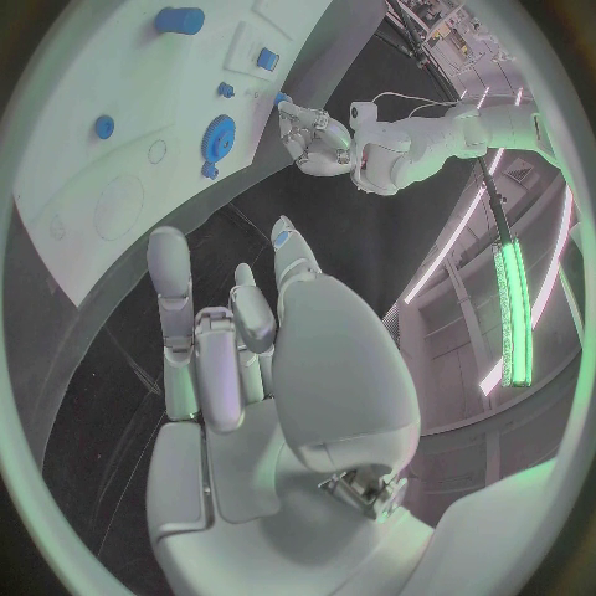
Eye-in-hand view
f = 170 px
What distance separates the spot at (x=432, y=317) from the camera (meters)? about 2.075 m
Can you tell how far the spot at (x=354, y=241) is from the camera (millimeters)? about 999 mm
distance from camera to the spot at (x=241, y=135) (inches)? about 9.3 in
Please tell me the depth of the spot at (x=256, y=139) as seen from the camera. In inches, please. about 11.3 in
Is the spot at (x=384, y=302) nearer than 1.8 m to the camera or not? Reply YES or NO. YES
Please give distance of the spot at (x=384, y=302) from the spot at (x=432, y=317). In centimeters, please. about 176.1 cm
